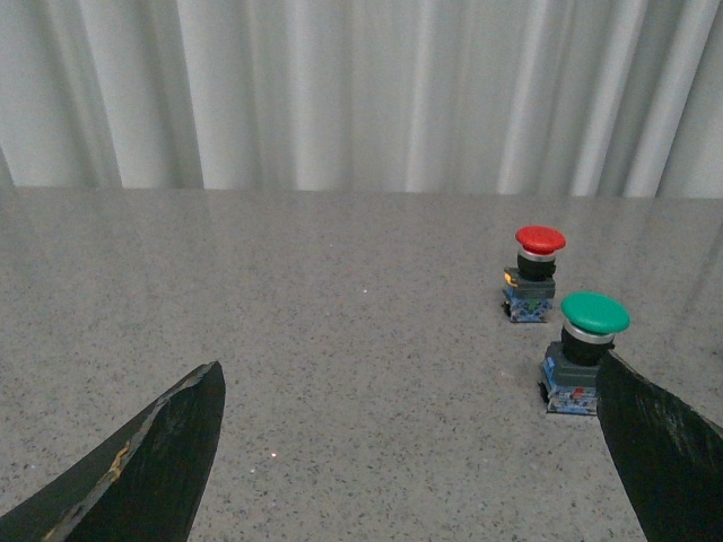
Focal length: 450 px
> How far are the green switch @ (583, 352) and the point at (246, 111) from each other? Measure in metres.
Around 0.557 m.
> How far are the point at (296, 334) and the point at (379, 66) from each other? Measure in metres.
Around 0.425 m.
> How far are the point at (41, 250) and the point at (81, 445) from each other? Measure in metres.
Around 0.324 m.
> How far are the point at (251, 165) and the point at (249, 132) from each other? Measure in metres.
Around 0.048 m.
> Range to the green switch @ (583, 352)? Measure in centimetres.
Around 27.1 cm.
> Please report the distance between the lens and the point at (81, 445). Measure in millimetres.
Around 270 mm.
